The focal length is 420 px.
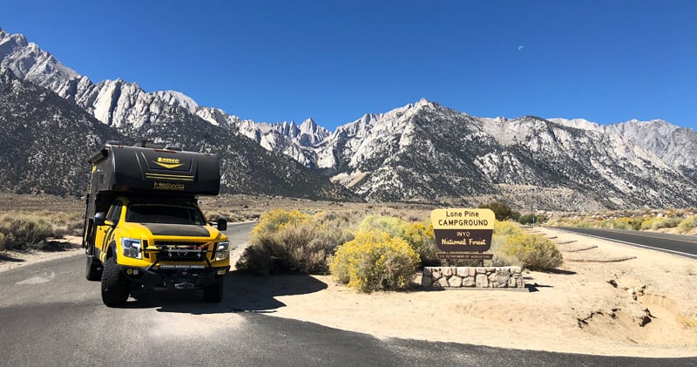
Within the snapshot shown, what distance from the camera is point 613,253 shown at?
18.9m

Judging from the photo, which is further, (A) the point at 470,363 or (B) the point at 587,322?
(B) the point at 587,322

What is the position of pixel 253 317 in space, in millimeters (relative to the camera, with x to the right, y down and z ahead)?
(-1794, 2524, 7938)

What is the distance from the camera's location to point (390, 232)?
14.9m

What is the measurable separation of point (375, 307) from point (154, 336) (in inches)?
183

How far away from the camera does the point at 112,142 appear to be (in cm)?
999

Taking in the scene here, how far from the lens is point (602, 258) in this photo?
58.3 feet

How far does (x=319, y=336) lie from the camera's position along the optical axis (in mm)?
6828

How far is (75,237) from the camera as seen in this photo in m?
22.3

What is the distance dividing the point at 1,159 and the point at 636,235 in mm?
84817

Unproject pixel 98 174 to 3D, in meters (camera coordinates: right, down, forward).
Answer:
(-6.59, -0.23, 11.10)

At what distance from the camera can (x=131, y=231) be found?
26.7ft

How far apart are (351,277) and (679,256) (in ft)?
46.9

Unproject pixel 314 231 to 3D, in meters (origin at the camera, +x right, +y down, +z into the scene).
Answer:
(-1.14, 1.63, 14.31)

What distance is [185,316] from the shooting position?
7.70 meters

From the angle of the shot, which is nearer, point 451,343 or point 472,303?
point 451,343

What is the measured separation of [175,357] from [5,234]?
50.6ft

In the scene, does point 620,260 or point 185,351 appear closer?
point 185,351

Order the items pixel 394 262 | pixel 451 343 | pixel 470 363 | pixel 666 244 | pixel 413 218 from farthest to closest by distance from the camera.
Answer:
pixel 413 218 → pixel 666 244 → pixel 394 262 → pixel 451 343 → pixel 470 363

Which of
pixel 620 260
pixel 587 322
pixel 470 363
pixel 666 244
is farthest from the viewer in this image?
pixel 666 244

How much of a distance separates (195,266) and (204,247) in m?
0.39

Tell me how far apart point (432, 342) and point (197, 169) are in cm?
650

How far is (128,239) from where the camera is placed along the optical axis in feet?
26.2
